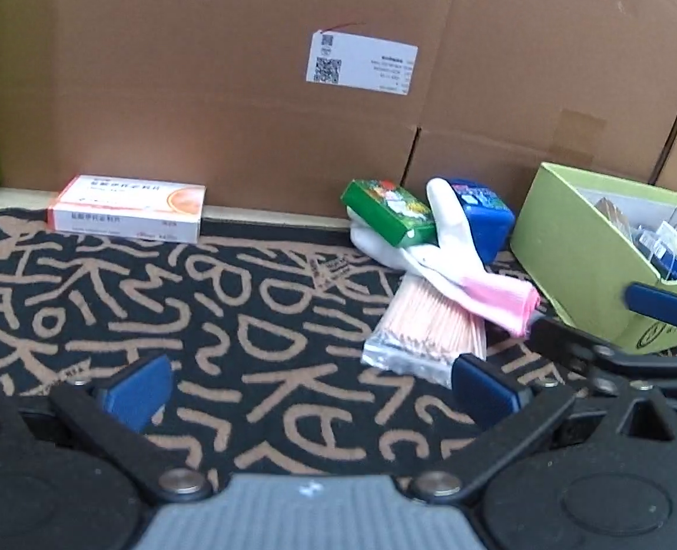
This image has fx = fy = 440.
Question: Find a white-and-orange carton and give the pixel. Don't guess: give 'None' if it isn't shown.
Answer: 129,208

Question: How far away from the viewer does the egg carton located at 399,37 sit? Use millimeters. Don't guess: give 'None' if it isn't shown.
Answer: None

